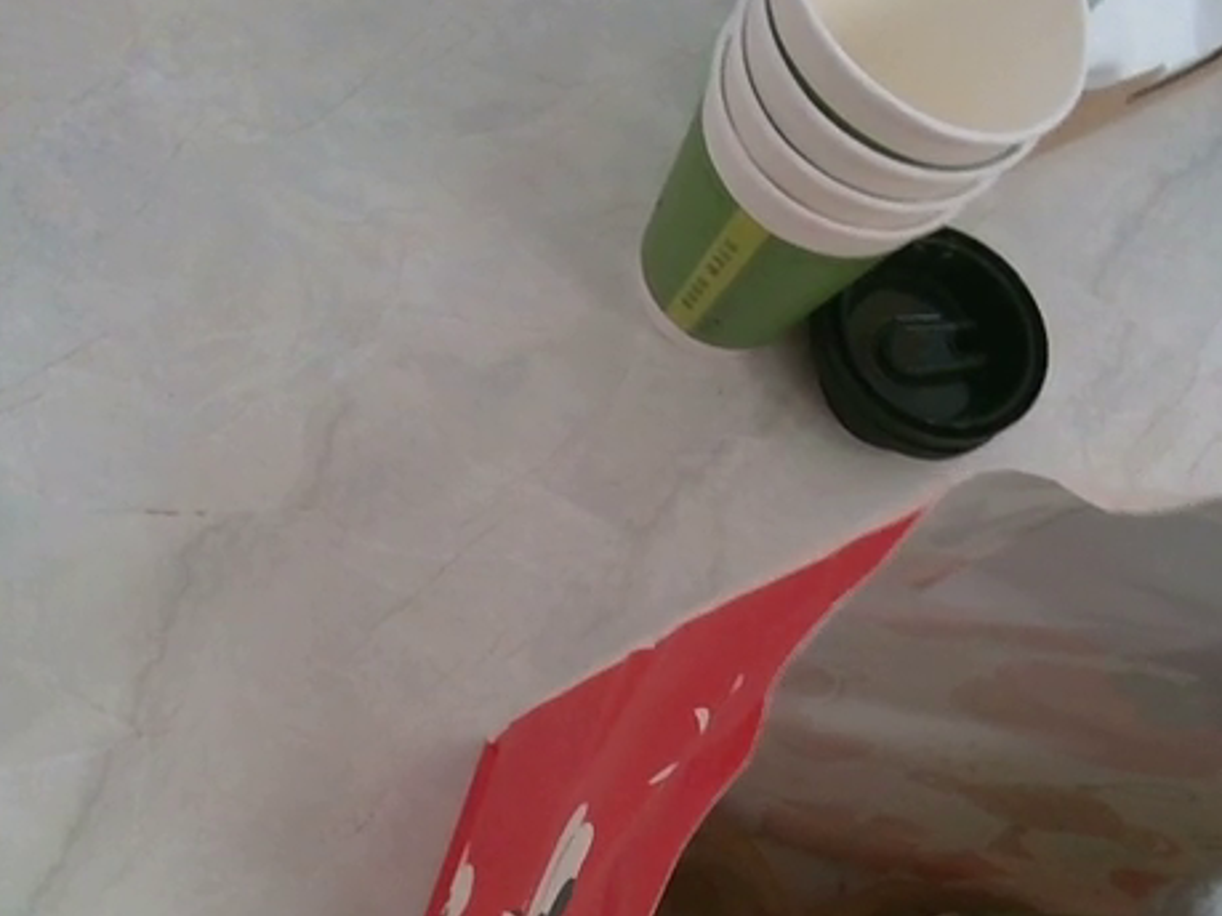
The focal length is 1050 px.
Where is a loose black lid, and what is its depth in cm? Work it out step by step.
Position in the image: (930, 342)
Edges: (837, 416), (1025, 290)
Span in the image = √((1025 - 837)² + (416 - 290)²) = 226 px
Real span ≈ 9.0 cm
Distance from the camera = focal length × real span / span in the image = 1050 × 9.0 / 226 = 41.8 cm
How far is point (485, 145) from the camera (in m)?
0.387
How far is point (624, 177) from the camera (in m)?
0.402
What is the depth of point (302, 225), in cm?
35.9
